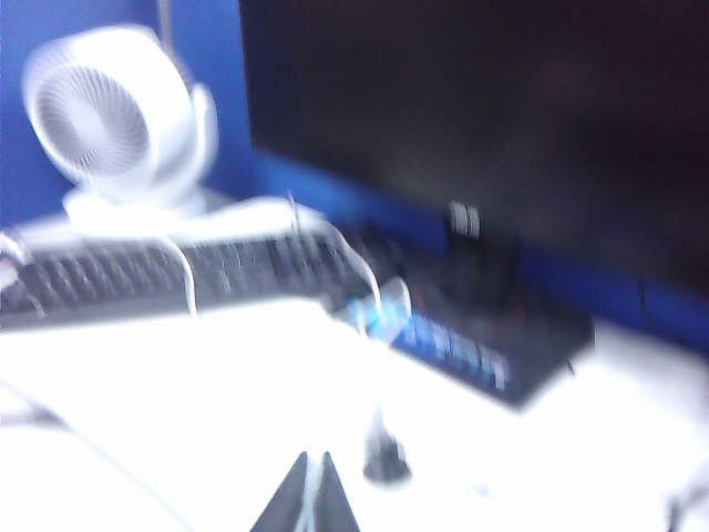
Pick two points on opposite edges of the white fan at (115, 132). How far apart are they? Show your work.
Real size ≈ 24.3 cm
Endpoints: (50, 158), (210, 95)
Size in pixels = sqrt((210 - 50)^2 + (158 - 95)^2) = 172 px
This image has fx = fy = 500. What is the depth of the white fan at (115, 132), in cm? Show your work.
Depth = focal length * real size / size in pixels = 500 * 24.3 / 172 = 70.6 cm
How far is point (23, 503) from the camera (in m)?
0.397
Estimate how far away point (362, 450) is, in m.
0.384
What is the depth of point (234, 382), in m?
0.460
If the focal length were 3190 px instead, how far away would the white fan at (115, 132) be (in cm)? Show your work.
Depth = focal length * real size / size in pixels = 3190 * 24.3 / 172 = 450.7 cm
